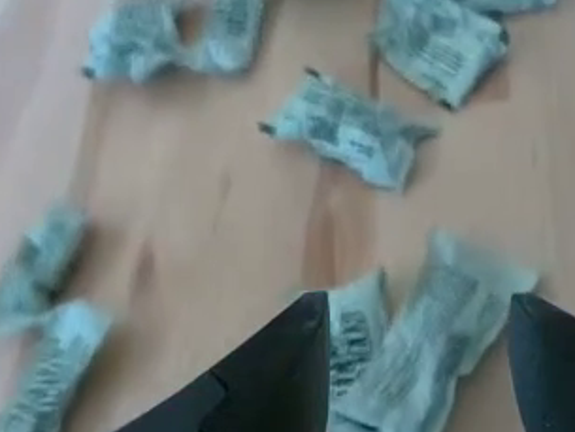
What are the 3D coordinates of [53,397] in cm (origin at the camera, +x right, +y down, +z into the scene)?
(-7.0, 5.5, 19.5)

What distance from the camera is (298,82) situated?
8.87 inches

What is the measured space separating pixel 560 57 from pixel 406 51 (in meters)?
0.051

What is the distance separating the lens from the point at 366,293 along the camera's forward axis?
0.166 metres

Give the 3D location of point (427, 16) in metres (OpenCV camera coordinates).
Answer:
(0.048, -0.068, 0.204)

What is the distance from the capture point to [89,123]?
270 millimetres

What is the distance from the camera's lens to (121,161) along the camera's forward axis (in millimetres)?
249

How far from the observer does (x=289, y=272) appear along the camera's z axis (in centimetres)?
18.9

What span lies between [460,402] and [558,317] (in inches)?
2.54

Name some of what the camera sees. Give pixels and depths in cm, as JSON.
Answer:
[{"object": "bench sachet", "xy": [421, 342], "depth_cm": 14.7}]

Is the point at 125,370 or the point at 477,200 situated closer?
the point at 477,200

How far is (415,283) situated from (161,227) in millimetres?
98

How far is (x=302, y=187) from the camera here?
201 millimetres

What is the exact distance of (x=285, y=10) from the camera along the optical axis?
24.8 cm

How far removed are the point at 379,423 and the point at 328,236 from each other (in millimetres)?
63

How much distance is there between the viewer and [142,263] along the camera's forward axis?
0.218 meters

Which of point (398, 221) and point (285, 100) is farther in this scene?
point (285, 100)

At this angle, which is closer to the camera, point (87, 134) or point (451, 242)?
point (451, 242)
